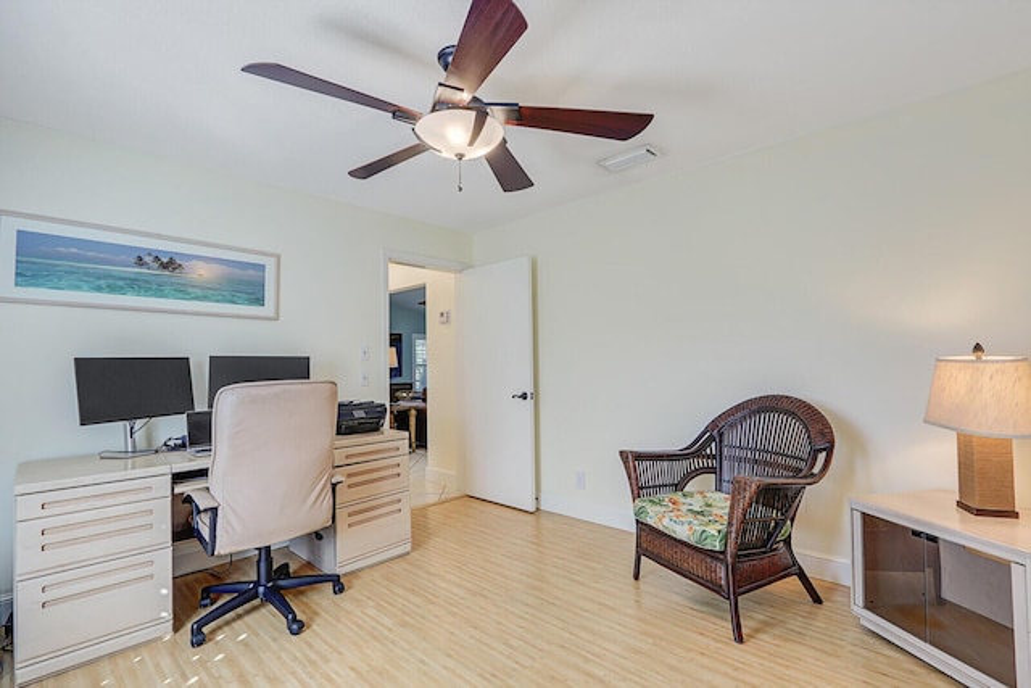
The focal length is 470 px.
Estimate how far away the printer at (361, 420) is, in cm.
289.8
